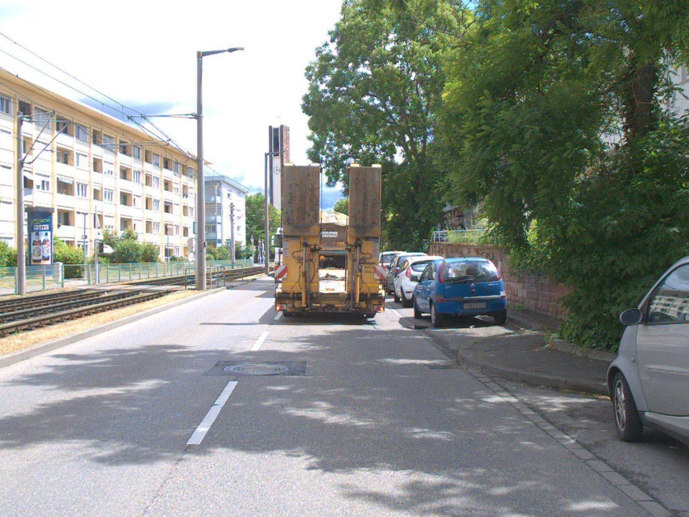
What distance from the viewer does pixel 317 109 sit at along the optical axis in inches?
1501

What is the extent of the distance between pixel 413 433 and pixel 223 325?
10740 mm

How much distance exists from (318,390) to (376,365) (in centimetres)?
208

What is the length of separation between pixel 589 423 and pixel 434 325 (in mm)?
10317

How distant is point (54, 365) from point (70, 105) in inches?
2448

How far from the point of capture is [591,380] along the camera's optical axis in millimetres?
8698

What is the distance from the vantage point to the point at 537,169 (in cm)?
985

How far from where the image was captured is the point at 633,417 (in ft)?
21.0

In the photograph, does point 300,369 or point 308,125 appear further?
point 308,125

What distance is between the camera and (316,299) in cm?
1730

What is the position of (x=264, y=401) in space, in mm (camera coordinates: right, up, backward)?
(-843, -1443, -8136)

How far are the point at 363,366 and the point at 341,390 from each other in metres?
1.83

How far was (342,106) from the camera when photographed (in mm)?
37203

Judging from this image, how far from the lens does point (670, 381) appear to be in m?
5.78

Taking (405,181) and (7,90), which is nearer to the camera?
(405,181)

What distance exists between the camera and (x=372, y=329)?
16.7 metres

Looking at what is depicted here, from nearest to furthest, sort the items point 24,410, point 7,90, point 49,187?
point 24,410 < point 7,90 < point 49,187

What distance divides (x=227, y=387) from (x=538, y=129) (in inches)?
181

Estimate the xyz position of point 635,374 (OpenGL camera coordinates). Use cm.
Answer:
(237, -90, -631)

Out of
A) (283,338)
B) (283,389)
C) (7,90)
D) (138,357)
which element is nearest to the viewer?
(283,389)

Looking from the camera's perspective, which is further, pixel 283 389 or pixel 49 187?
pixel 49 187

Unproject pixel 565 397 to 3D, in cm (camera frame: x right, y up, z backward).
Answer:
(241, -144, -843)

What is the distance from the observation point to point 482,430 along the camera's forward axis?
6.90m
